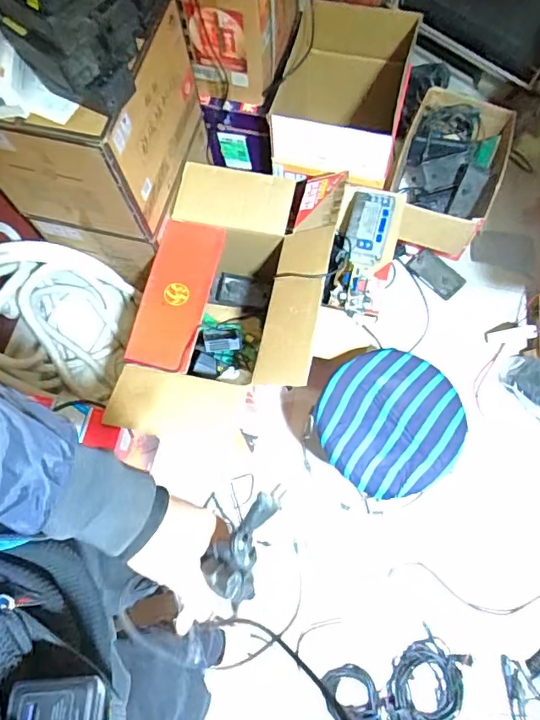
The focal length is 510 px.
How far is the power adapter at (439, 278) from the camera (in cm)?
144.5
